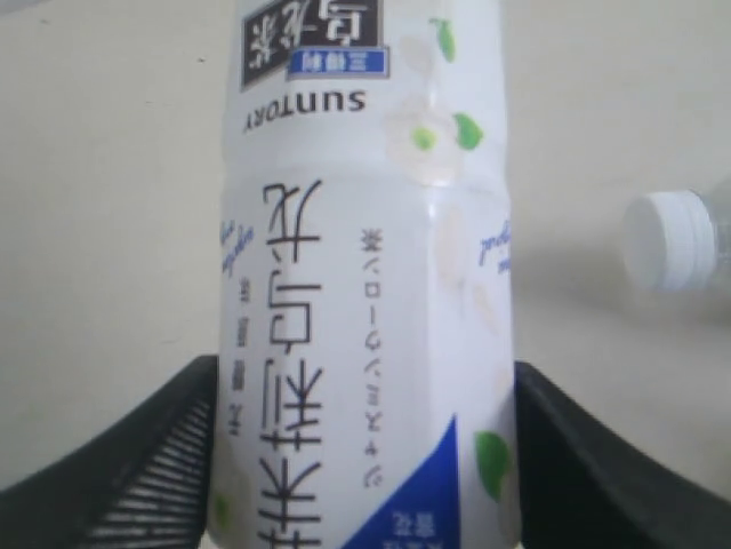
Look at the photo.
Input: What's the range from the camera to point <608, 224>?
Output: Roughly 264 millimeters.
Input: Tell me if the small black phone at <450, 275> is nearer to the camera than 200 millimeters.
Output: Not in the image.
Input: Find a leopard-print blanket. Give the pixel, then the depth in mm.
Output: Not found.
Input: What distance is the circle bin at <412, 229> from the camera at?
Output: Not in view.
Input: What distance separates the Suntory bottle at <366, 287> from the camera?
Output: Roughly 96 millimeters.
